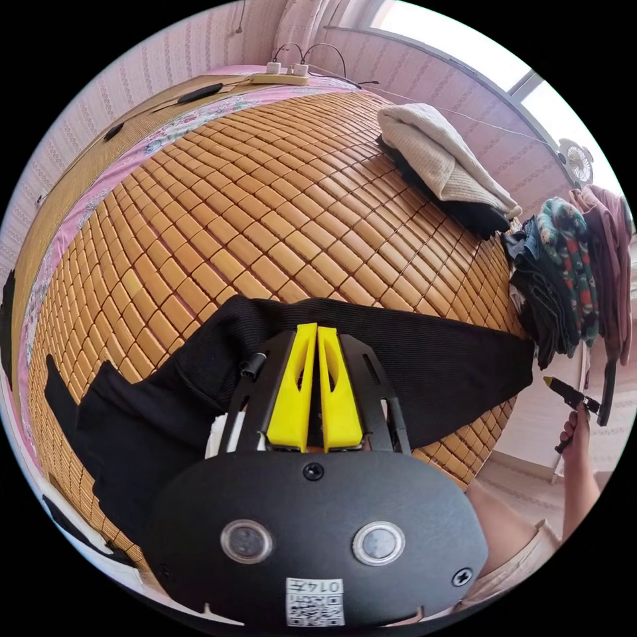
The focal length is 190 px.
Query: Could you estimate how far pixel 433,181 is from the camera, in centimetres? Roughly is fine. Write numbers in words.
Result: Twenty centimetres.
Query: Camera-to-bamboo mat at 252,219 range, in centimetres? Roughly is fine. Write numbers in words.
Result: Nineteen centimetres.
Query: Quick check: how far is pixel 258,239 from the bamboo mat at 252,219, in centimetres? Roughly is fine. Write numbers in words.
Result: Three centimetres.
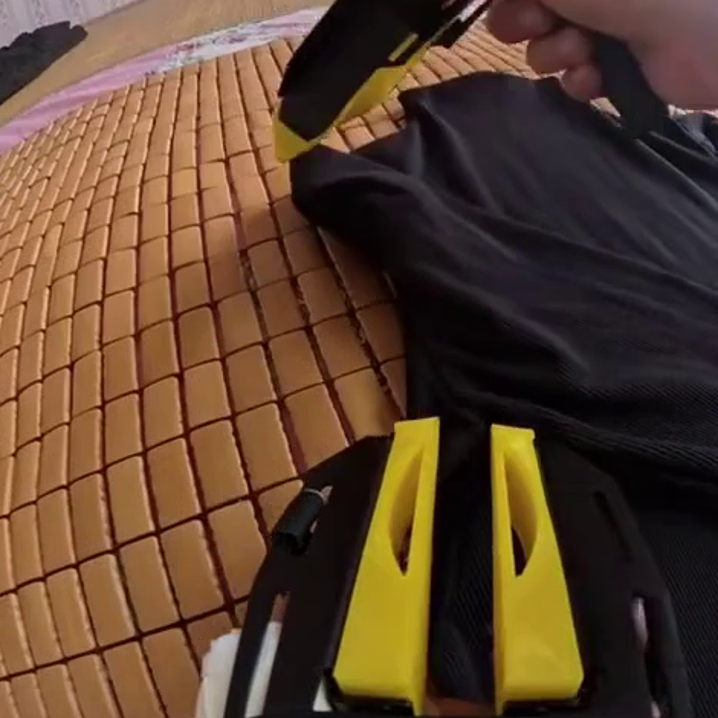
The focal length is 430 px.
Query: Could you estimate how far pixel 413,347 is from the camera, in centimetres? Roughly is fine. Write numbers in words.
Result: Twenty-two centimetres.
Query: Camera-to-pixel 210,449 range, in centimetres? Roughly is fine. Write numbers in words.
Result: Twenty centimetres.
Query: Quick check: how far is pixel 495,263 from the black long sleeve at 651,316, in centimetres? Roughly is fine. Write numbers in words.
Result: Ten centimetres.
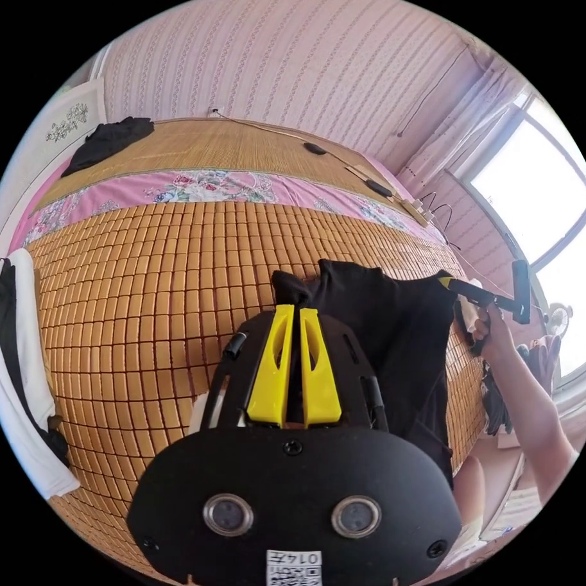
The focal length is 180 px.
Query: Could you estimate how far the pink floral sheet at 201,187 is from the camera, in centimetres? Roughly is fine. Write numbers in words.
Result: Forty-one centimetres.
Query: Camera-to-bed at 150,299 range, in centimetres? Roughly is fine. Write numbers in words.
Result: Twenty-four centimetres.
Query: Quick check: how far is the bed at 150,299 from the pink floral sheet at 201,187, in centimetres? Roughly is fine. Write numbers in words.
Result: Thirty-four centimetres.
